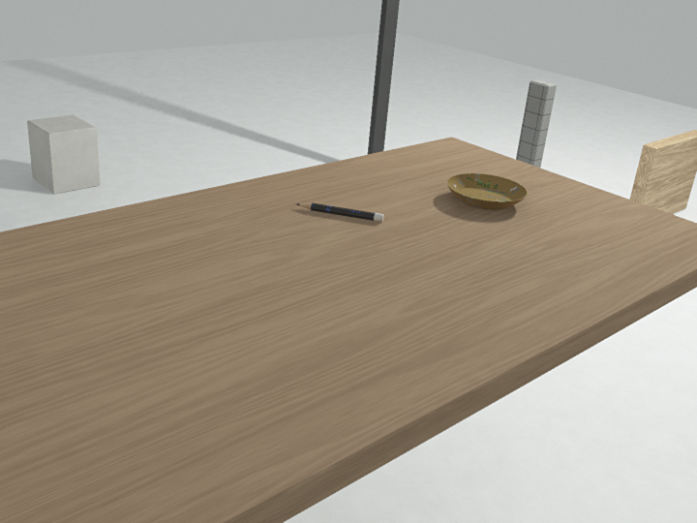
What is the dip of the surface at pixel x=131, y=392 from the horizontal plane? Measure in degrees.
0
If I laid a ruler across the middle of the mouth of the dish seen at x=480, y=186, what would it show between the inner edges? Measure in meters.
0.11
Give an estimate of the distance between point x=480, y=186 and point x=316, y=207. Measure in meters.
0.27
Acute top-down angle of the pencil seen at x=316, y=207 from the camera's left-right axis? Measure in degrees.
13
